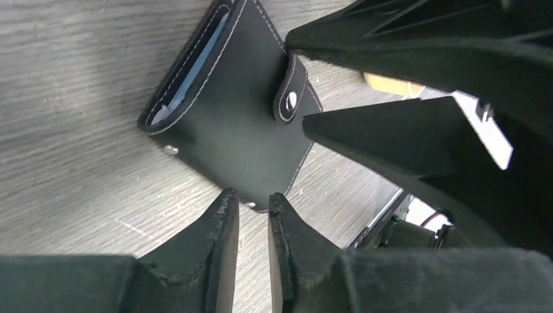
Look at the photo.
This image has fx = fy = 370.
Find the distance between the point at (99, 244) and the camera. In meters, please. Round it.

Around 0.14m.

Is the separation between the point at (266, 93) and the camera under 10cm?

Nope

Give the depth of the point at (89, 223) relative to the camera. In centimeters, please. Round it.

14cm or so.

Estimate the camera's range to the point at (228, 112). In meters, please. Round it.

The depth is 0.16m.

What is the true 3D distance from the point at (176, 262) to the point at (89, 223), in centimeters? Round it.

Around 8cm, point to point.

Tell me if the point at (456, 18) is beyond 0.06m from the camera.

Yep

